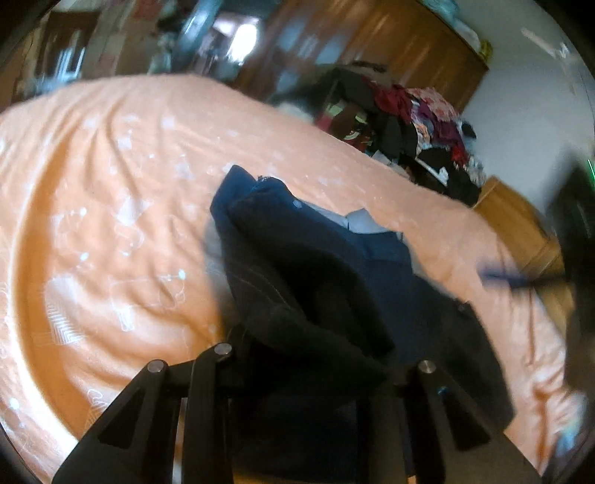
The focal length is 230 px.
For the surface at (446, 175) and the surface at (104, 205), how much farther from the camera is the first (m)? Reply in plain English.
It's 1.106m deeper.
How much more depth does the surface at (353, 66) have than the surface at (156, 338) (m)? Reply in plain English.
Roughly 1.056m.
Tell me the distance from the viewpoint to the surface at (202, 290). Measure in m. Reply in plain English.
Estimated at 0.146m.
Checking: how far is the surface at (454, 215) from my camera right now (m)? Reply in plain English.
The depth is 0.917m.
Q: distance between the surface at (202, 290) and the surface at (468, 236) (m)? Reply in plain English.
1.006m
